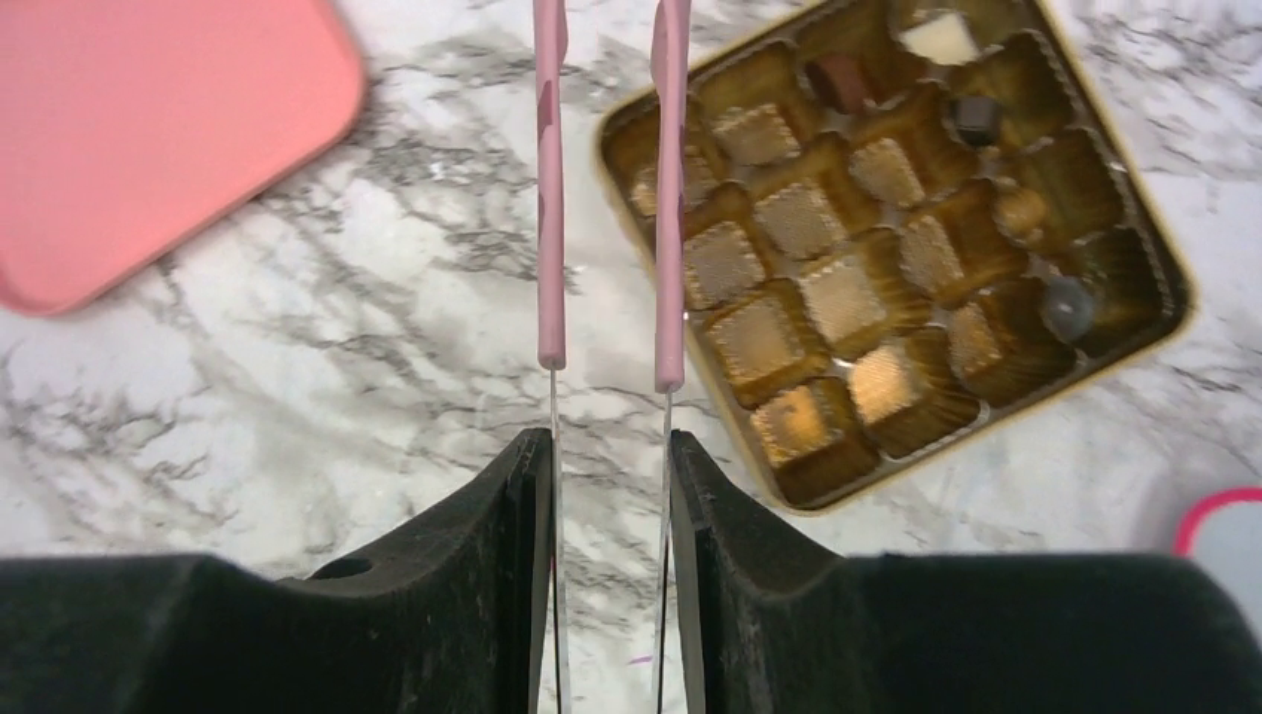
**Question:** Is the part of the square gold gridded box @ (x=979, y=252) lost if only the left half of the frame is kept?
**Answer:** yes

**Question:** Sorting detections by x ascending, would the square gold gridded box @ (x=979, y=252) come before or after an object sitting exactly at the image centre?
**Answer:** after

